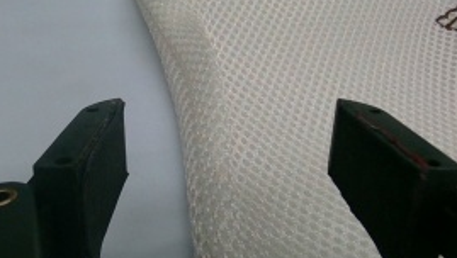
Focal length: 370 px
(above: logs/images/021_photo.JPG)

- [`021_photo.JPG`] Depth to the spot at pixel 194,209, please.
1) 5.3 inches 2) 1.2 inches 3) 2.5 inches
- 1)
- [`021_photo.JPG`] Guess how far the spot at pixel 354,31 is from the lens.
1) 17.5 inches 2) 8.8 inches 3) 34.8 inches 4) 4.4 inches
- 2)
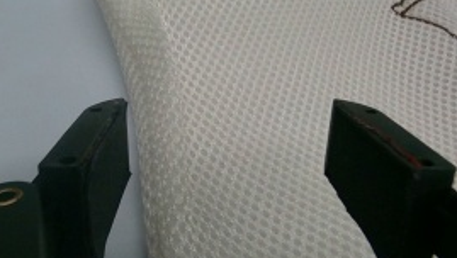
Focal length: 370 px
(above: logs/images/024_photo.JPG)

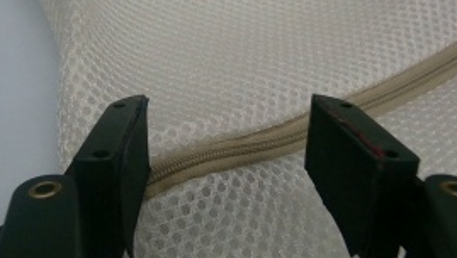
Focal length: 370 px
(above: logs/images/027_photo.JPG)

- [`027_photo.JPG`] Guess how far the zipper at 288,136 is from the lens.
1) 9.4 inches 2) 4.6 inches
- 2)
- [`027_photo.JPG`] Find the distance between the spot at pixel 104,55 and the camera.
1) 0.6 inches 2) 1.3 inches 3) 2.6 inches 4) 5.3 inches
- 4)
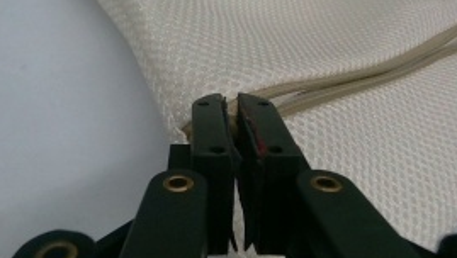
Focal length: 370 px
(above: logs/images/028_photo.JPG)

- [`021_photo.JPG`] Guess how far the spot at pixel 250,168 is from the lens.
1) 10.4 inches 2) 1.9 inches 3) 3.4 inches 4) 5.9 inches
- 4)
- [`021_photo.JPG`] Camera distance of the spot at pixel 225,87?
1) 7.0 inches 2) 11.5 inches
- 1)
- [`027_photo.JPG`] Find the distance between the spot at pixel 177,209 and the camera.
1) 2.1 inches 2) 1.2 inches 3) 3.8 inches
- 3)
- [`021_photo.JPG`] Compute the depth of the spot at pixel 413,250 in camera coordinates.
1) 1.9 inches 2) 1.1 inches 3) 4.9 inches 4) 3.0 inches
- 4)
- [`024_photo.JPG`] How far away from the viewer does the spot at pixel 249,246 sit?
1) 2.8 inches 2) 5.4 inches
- 2)
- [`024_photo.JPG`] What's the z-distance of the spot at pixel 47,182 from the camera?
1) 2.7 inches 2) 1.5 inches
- 1)
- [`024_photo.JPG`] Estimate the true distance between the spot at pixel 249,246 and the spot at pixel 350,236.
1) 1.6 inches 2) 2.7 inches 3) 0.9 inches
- 1)
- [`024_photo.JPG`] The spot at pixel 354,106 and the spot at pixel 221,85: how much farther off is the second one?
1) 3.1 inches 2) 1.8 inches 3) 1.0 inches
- 1)
